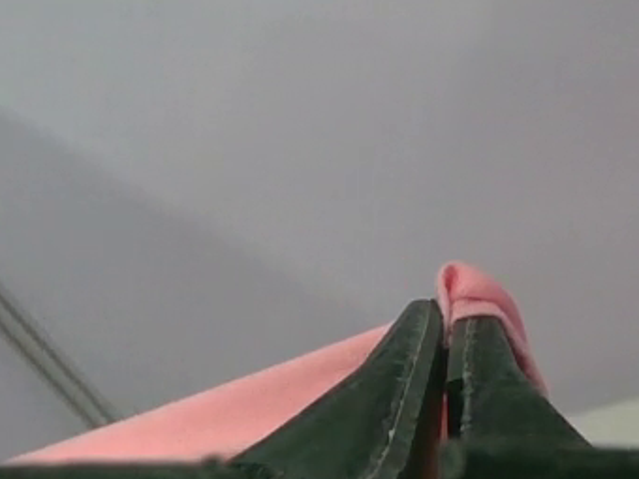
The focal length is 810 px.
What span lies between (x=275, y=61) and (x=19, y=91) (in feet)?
0.983

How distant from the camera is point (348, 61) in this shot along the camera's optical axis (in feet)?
2.523

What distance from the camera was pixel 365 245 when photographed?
0.880 metres

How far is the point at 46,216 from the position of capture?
39.88 inches

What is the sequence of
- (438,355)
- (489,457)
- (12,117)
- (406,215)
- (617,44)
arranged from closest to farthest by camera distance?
(489,457) < (438,355) < (617,44) < (406,215) < (12,117)

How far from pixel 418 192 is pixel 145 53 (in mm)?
304

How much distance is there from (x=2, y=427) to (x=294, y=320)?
39.4 centimetres

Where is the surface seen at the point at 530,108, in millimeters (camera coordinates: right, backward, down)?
(198, -728, -123)

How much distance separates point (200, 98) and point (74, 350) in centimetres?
44.6

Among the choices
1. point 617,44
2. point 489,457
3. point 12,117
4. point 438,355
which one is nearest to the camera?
point 489,457

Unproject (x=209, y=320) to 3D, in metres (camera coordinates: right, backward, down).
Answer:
(-0.126, -1.020, 0.097)

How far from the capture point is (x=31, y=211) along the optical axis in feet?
3.331

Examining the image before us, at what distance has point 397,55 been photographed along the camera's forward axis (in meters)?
0.748

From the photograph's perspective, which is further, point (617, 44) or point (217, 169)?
point (217, 169)

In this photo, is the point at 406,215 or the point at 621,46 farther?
the point at 406,215

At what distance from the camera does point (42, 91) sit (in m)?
0.912

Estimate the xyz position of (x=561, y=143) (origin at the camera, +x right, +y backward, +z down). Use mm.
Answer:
(230, -737, -91)

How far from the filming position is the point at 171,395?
111.9 centimetres

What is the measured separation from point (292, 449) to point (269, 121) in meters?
0.768

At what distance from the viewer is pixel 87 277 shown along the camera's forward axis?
104.6 cm

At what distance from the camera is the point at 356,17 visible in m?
0.743

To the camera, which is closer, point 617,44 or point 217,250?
point 617,44

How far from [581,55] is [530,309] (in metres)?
0.291
